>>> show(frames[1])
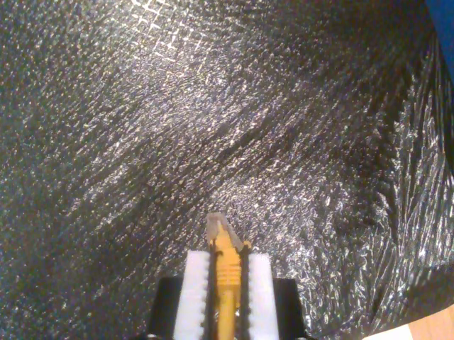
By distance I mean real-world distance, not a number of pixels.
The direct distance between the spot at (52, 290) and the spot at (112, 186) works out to eighty millimetres.
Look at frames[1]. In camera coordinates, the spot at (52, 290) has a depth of two hundred ninety millimetres.
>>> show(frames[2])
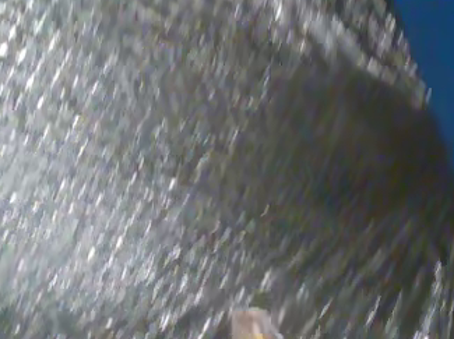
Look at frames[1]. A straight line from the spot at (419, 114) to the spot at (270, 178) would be one hundred nineteen millimetres long.
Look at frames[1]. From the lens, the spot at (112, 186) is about three hundred one millimetres away.
